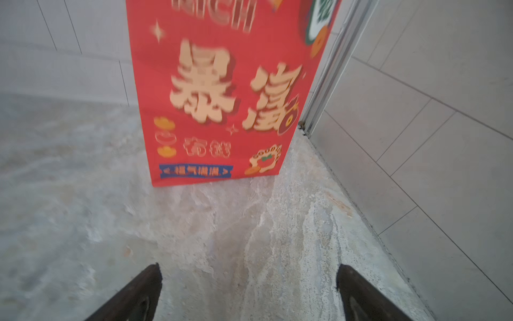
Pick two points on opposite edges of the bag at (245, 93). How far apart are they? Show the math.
True size ≈ 18.4 cm
Edges: (137, 93), (308, 93)
Apparent size = 308 - 137 = 171 px
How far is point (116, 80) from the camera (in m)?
0.380
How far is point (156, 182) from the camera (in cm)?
25.2
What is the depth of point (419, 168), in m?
0.271
